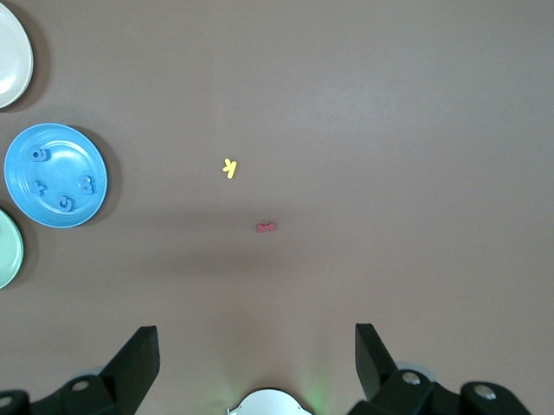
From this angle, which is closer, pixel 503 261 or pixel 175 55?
pixel 175 55

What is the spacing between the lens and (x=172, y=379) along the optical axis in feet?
2.372

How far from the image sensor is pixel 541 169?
610 mm

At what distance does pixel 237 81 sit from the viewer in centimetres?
60.7

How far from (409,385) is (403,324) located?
2.106 feet

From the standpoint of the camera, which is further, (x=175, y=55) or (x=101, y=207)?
(x=101, y=207)

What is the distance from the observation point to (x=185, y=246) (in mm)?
667

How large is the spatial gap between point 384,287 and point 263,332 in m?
0.264

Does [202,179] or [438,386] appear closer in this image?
[438,386]

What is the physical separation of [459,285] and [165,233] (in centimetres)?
59.0

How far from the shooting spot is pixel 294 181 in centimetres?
63.5

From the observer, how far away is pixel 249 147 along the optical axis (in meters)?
0.627

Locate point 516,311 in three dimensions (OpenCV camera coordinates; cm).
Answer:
(47.4, 20.5, 66.2)

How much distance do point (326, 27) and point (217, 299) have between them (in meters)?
0.556

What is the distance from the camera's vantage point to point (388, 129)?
610 mm

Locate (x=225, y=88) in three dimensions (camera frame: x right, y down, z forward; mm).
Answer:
(-97, -220, 610)

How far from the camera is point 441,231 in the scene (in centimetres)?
63.9

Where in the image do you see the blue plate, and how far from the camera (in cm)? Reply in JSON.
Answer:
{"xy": [52, 146], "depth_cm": 63.7}
